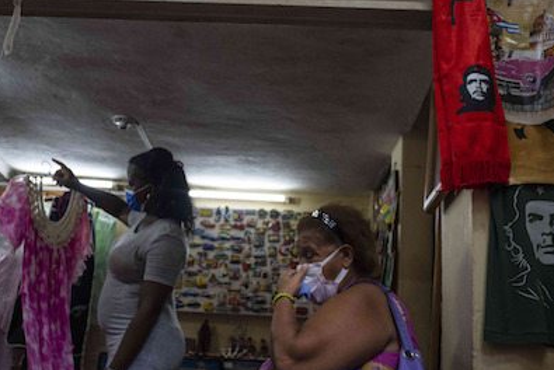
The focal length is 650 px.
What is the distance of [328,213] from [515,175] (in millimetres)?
799

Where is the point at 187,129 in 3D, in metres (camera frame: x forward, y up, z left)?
(5.25, 0.45, 0.72)

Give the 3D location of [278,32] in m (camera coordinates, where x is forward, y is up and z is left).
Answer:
(3.63, 0.86, -0.01)

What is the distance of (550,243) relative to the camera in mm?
2491

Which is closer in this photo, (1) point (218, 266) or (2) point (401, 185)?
(2) point (401, 185)

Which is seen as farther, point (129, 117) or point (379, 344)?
point (129, 117)

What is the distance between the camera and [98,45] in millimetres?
3917

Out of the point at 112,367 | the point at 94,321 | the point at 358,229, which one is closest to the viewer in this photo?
the point at 358,229

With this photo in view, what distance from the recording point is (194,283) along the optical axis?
21.7 ft

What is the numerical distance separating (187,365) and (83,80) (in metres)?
2.69

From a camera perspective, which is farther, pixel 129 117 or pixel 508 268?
pixel 129 117

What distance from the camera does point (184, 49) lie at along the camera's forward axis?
3909 mm

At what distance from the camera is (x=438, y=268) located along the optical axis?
319cm

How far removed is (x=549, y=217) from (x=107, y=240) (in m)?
4.59

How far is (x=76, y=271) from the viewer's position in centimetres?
436

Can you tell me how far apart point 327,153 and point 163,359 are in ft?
10.3

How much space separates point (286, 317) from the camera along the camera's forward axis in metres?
1.99

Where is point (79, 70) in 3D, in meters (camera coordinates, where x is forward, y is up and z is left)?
(4.28, 0.76, 1.31)

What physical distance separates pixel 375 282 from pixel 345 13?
1.30 m

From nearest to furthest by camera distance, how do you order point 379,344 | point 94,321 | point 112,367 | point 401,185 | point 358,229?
point 379,344
point 358,229
point 112,367
point 401,185
point 94,321

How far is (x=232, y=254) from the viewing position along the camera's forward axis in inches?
263

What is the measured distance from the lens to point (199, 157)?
19.5ft

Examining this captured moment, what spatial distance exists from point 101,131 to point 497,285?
3.82 m
